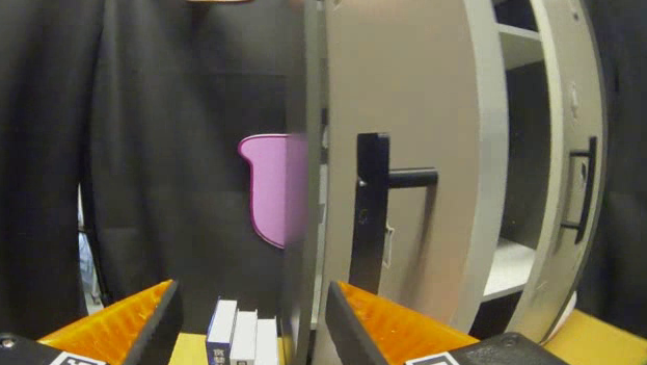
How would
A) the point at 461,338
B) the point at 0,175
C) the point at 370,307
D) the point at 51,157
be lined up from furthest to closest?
1. the point at 51,157
2. the point at 0,175
3. the point at 370,307
4. the point at 461,338

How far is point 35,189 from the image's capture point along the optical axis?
374 mm

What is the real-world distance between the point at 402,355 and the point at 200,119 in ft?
2.108

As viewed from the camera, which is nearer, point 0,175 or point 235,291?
point 0,175

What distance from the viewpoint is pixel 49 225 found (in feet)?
1.346

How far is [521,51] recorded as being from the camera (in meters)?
0.490

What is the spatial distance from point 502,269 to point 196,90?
71.7 centimetres

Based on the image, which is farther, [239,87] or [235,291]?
[235,291]

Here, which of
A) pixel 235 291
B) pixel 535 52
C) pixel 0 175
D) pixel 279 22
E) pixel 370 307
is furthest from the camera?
pixel 235 291

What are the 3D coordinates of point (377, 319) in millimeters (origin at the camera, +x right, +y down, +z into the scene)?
(23, 60, 117)

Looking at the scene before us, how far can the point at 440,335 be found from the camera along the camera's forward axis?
101 millimetres

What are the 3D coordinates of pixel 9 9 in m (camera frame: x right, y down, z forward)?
(-0.423, -0.260, 0.239)

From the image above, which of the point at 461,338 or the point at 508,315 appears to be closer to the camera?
the point at 461,338

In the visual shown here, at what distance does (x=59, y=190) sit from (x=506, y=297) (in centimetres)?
93.8

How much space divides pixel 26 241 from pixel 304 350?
0.441m

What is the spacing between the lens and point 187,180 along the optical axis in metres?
0.651

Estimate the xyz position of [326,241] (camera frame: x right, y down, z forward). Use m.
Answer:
(0.005, 0.073, 0.357)

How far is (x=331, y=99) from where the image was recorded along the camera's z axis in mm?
324

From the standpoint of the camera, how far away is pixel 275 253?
725mm

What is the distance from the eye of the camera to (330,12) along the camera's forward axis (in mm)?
301

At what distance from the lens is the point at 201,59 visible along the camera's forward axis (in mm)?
602

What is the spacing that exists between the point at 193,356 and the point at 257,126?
0.661 meters

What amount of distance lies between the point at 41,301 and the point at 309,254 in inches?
17.84
